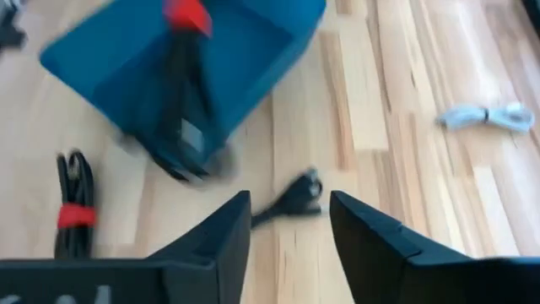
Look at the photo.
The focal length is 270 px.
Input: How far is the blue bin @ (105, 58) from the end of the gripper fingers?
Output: The distance from the fingertips to the blue bin @ (105, 58) is 31.5 cm.
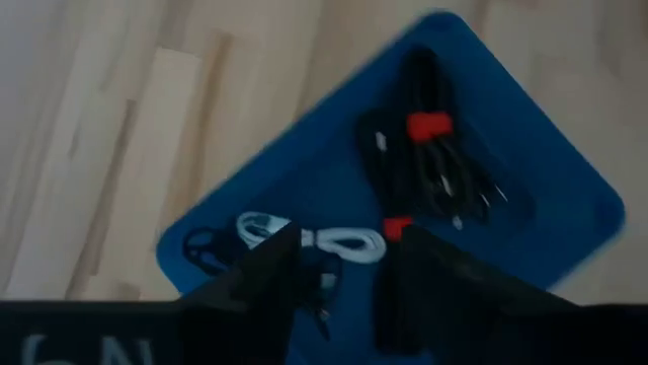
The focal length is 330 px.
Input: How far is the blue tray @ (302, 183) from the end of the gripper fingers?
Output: The distance from the fingertips to the blue tray @ (302, 183) is 17.0 cm.
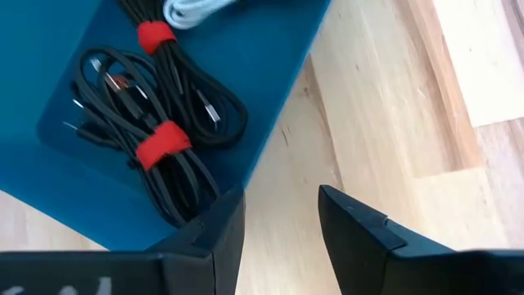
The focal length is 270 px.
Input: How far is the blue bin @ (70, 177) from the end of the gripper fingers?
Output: The distance from the fingertips to the blue bin @ (70, 177) is 14.5 cm.
